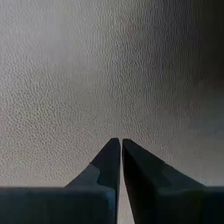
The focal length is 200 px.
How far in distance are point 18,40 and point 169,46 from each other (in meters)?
0.095

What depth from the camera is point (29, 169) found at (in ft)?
0.397

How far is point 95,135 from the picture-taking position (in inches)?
5.16

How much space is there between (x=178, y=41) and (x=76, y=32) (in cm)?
6.9

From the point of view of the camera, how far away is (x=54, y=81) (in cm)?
12.0

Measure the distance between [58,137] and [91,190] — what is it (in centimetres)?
9.4

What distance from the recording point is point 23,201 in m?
0.034

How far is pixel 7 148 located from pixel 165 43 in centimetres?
12.0

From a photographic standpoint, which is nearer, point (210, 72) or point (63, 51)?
point (63, 51)

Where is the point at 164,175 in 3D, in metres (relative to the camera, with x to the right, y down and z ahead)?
(0.017, 0.021, 0.066)

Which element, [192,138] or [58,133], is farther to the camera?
[192,138]

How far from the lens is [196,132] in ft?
0.484

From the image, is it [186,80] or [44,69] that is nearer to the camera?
[44,69]

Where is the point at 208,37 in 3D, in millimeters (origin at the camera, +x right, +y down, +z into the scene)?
(66, -51, 141)

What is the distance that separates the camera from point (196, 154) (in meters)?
0.149

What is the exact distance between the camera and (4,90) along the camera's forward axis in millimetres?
111

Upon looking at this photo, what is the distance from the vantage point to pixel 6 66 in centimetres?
11.0

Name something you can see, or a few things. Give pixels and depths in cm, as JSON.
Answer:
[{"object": "mat", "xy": [60, 93], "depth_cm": 12.1}]
